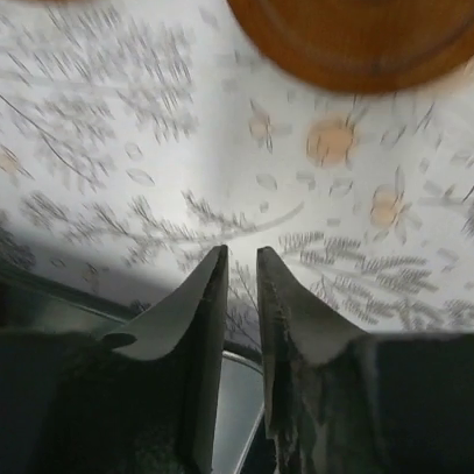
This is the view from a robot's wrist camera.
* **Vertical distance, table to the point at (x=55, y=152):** 0.0 centimetres
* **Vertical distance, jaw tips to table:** 5.1 centimetres
